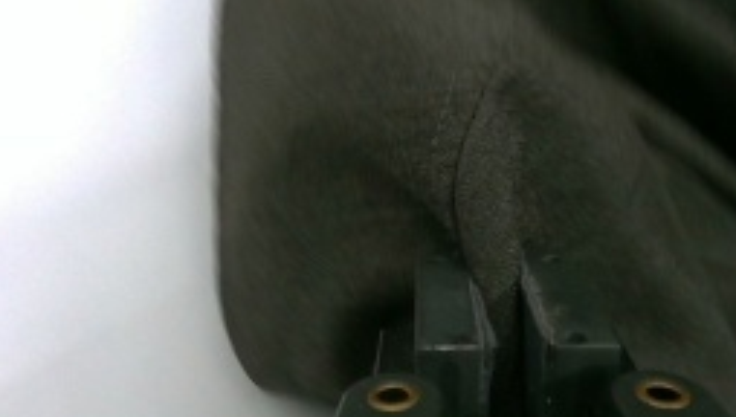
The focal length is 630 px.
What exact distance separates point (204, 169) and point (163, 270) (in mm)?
47

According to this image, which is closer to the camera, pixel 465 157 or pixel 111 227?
pixel 465 157

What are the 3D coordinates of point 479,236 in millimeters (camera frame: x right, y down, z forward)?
(18, 4, 99)

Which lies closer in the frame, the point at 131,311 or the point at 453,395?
the point at 453,395

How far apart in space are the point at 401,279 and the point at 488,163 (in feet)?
0.105

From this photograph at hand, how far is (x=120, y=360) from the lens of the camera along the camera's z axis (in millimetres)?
206

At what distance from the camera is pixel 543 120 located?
0.352ft

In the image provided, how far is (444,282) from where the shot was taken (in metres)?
0.095

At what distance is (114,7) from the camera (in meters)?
0.295

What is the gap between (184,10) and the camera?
30.2cm

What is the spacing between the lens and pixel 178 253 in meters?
0.231

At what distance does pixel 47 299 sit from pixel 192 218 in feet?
0.178

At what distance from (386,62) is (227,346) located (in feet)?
0.430

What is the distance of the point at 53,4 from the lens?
28.9cm

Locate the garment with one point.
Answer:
(505, 195)

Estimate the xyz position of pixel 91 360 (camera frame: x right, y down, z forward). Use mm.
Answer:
(-86, 48, 204)

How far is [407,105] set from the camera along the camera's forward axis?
0.113 m

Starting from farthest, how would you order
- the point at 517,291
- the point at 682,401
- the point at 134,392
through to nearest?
1. the point at 134,392
2. the point at 517,291
3. the point at 682,401
